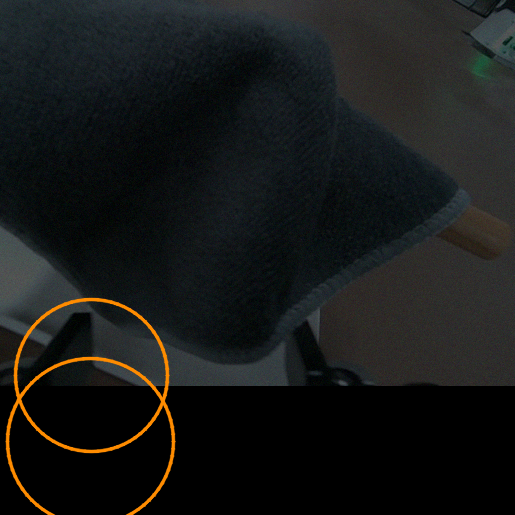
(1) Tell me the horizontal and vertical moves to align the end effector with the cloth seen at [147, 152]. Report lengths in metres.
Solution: 0.007 to the left, then 0.071 up
